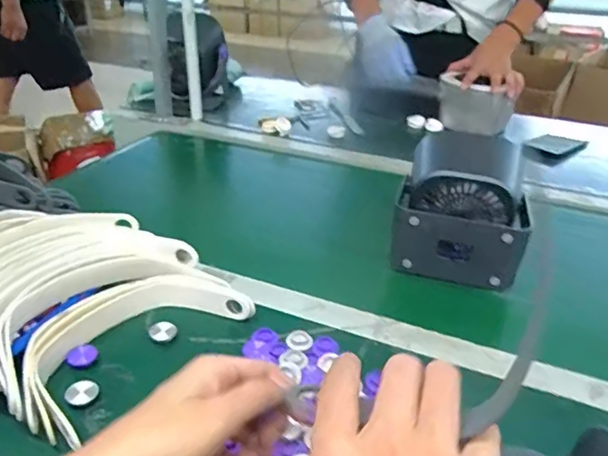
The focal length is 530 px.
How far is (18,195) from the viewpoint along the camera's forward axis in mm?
601

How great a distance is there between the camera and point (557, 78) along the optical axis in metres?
1.851

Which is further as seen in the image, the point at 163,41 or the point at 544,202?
the point at 163,41

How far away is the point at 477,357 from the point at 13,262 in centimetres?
46.8

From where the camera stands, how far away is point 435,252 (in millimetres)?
615

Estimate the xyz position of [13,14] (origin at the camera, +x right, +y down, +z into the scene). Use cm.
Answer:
(-106.7, -78.5, 195.2)

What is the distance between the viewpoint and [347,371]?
26.9 centimetres

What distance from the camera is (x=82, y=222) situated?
591 mm

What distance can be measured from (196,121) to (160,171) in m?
0.124

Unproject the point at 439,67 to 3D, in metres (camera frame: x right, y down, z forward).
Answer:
(0.298, -0.354, 1.169)

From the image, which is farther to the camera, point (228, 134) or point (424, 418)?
point (228, 134)

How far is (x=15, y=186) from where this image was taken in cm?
59.6

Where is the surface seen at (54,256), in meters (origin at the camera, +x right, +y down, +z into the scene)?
(-0.258, 0.029, 0.548)

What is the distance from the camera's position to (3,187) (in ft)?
1.936

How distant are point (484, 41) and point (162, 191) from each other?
0.721 meters

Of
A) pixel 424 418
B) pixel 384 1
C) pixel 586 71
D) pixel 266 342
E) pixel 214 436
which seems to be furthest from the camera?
pixel 586 71

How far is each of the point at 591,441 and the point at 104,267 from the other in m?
0.454

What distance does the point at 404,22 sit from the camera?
3.736ft

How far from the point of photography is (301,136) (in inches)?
41.14

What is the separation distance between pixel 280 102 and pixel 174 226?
40.7cm

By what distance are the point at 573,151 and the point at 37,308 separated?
35.86 inches

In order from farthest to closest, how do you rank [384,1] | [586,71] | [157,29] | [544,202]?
[586,71] > [384,1] > [157,29] > [544,202]

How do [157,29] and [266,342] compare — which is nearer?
[266,342]
